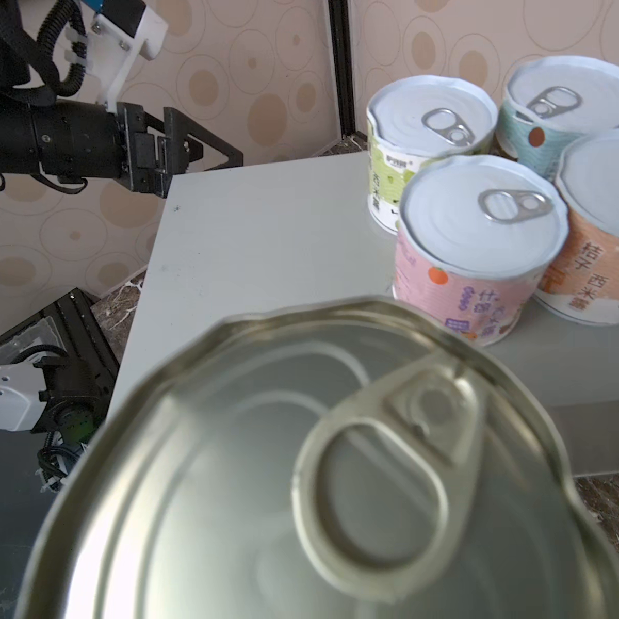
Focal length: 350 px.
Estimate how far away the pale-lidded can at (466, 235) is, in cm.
15.4
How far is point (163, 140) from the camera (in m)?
0.30
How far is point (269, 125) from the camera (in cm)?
79.6
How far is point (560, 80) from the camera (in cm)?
21.0
